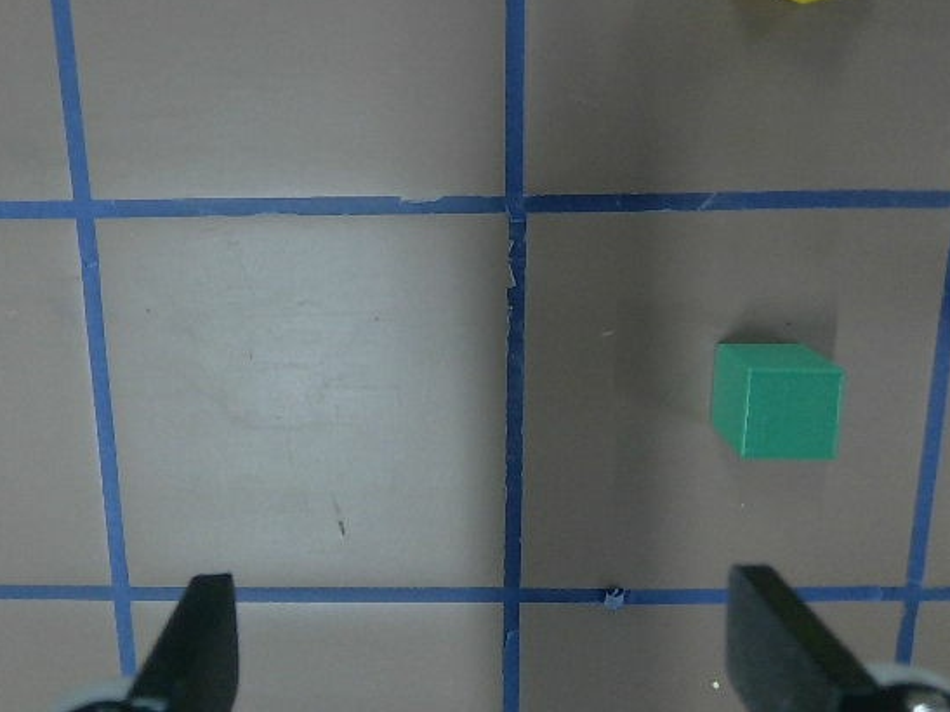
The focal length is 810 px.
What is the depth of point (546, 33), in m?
0.421
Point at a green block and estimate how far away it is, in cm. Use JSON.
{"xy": [777, 391], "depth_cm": 40.6}
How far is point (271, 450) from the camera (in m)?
0.476
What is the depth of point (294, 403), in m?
0.470
